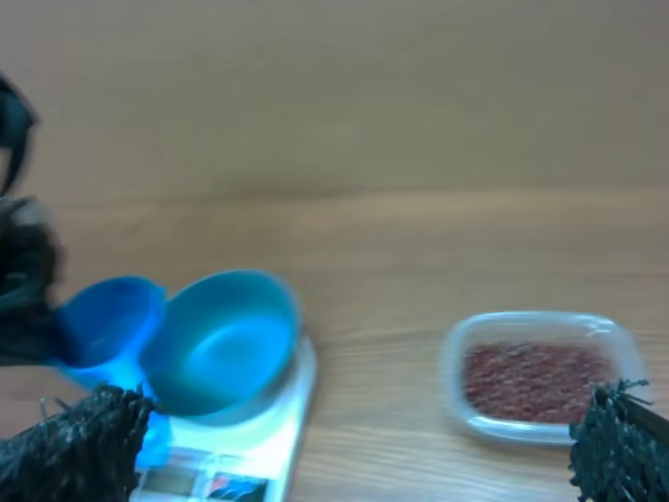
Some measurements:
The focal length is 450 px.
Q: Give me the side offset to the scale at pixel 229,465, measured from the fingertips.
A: It's 13.6 centimetres to the left.
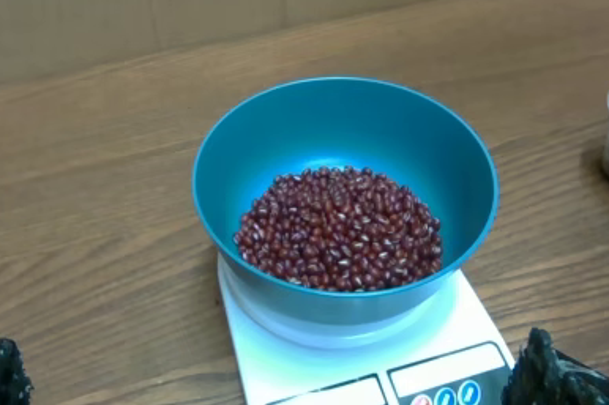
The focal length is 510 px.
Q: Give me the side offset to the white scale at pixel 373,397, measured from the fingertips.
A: It's 5.3 centimetres to the right.
